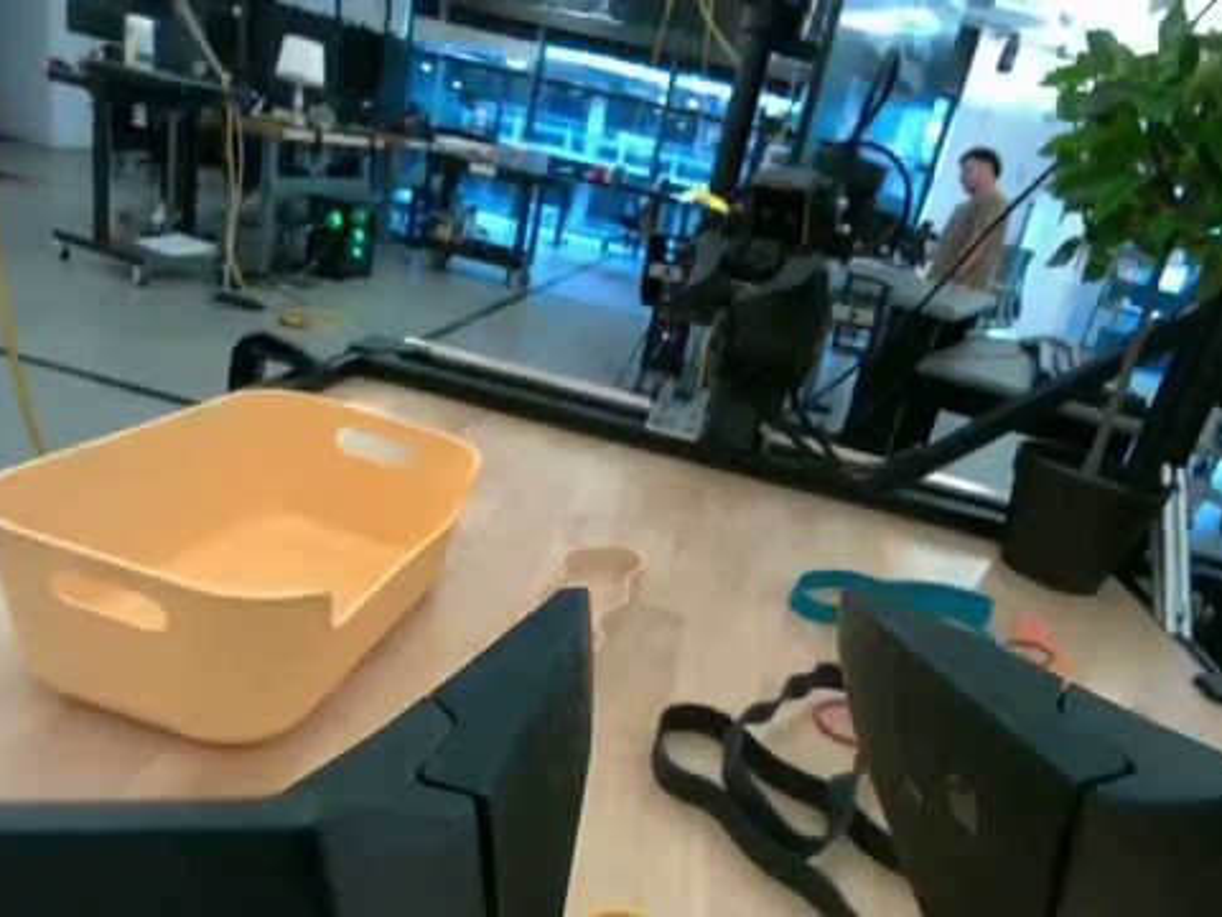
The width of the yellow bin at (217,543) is 20.5 cm.
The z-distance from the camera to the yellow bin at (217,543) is 43.8 cm.
